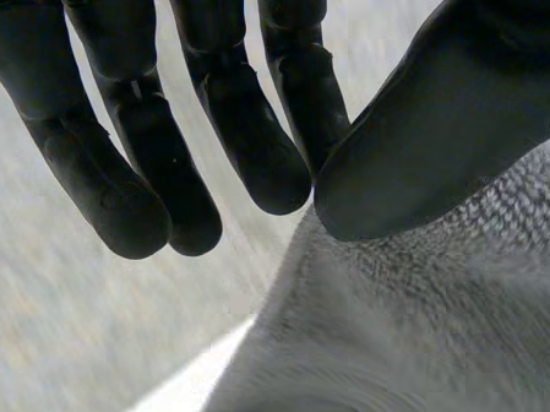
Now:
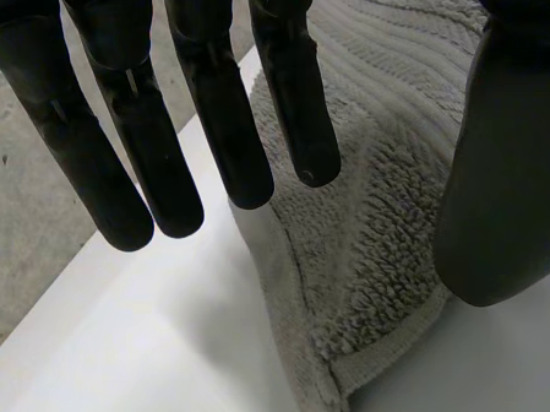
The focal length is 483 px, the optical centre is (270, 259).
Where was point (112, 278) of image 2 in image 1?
out of view
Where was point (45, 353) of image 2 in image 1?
out of view
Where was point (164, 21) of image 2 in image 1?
[243, 258]
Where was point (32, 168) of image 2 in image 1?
[128, 340]
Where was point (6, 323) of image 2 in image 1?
out of view
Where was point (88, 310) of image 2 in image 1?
out of view
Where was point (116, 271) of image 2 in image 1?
out of view
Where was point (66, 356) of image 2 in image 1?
out of view
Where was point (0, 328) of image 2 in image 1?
out of view
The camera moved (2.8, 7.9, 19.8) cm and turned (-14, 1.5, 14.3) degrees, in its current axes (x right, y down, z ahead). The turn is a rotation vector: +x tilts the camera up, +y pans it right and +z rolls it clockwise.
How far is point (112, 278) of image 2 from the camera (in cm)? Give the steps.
Match in image 1: out of view, so can't triangulate
Estimated depth ≈ 33.7 cm
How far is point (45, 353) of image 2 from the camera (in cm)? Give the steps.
Match in image 1: out of view, so can't triangulate
Estimated depth ≈ 33.1 cm
